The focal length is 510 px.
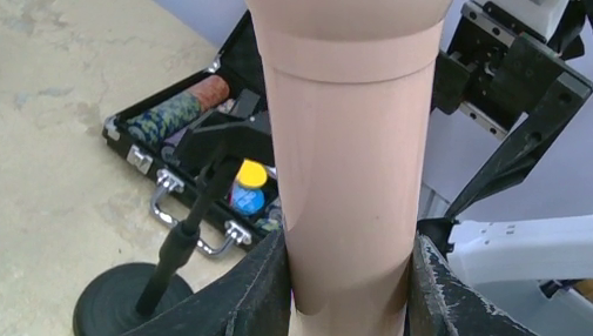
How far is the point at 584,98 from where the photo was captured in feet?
0.94

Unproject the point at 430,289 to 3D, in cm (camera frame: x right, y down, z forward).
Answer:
(2.7, 2.4, 9.8)

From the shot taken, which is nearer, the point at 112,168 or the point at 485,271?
the point at 485,271

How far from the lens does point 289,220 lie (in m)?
0.12

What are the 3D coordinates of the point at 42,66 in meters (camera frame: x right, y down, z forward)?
(-0.308, -0.126, 0.674)

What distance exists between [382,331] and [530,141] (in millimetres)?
233

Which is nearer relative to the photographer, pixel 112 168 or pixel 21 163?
pixel 21 163

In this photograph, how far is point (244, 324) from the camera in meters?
0.09

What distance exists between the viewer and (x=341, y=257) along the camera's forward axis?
0.12 meters

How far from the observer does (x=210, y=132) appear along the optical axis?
307mm

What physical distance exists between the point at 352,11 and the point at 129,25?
0.80m

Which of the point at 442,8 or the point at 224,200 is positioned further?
the point at 224,200

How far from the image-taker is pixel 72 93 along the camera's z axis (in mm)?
666

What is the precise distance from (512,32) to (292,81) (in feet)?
0.92

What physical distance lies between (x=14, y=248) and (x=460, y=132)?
61.0 cm

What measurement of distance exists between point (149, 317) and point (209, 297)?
0.43m

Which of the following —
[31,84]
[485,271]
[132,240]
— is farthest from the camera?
[31,84]

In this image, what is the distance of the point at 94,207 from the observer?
57.1 centimetres

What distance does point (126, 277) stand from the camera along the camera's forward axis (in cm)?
52.0

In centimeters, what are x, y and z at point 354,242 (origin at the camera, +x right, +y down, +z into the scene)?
(1.3, 1.6, 11.1)

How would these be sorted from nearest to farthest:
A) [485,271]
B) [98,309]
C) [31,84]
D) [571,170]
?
[98,309], [485,271], [31,84], [571,170]

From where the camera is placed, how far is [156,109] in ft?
2.11

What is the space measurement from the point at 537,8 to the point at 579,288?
70.9cm
